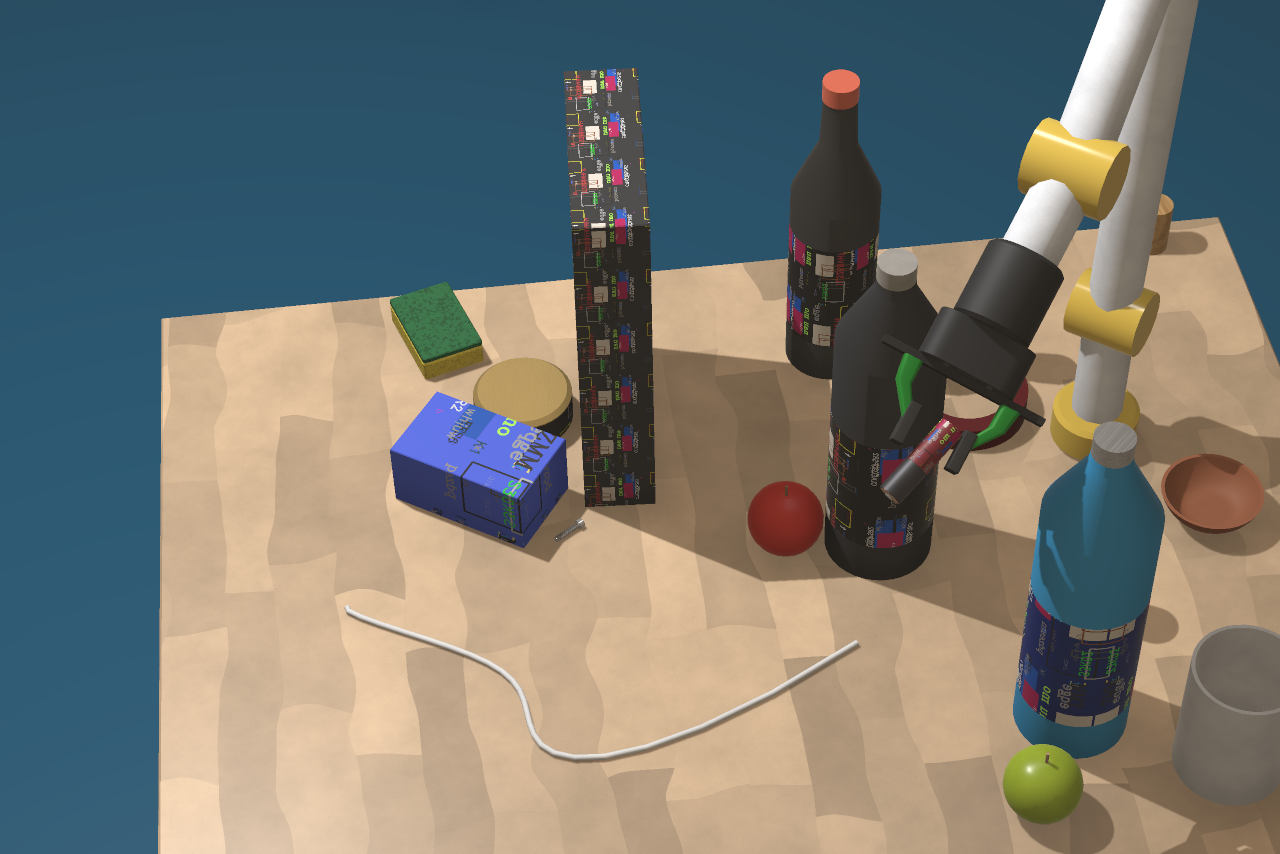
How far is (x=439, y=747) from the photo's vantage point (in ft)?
6.616

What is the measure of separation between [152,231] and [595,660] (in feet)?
4.820

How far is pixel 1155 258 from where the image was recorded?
2.387 meters

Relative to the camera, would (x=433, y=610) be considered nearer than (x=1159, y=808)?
No

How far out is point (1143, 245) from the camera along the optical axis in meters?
2.060

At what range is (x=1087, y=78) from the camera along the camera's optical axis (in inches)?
71.38

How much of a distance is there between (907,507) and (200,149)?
165.8 cm

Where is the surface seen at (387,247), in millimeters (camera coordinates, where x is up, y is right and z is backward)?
(228, -321, -3318)

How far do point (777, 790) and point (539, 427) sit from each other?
40.5 centimetres

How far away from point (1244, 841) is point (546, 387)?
0.695 meters

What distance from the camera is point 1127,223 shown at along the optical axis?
2042 mm

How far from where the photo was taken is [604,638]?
2.089 metres

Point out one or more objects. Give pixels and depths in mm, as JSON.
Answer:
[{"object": "bottle", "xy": [868, 423], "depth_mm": 1998}]

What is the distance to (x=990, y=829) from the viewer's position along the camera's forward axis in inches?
76.97

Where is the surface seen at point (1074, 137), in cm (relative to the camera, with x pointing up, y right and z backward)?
(20.0, 30.1, -180.6)

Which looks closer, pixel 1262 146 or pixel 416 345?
pixel 416 345

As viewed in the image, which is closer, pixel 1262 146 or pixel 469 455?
pixel 469 455

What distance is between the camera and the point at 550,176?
3.407 m
